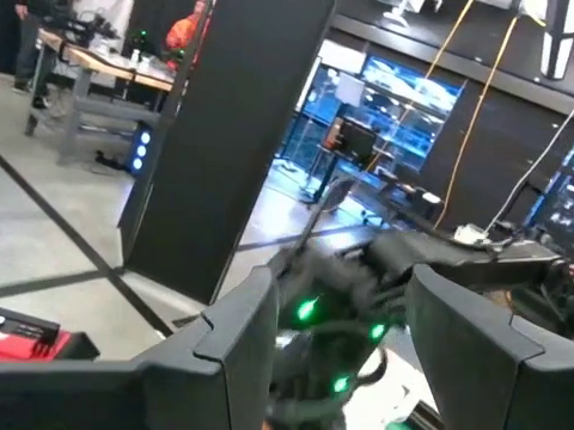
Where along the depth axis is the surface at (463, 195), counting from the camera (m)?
Approximately 3.84 meters.
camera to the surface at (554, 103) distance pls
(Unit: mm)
Approximately 3462 millimeters.
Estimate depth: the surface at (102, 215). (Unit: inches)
Approximately 99 inches.
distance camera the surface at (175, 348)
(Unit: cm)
Approximately 6 centimeters.
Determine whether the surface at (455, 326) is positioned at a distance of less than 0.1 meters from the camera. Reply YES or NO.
YES.
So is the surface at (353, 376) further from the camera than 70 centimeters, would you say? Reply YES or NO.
NO.
